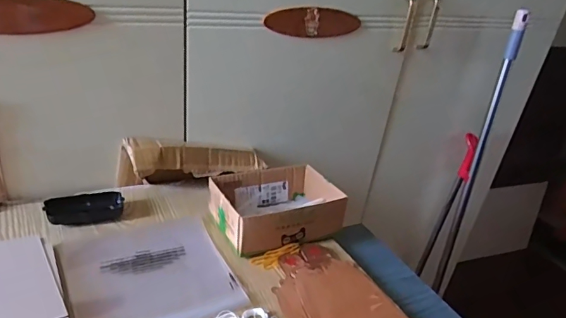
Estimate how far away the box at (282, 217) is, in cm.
69.4
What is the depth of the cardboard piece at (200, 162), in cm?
77.9
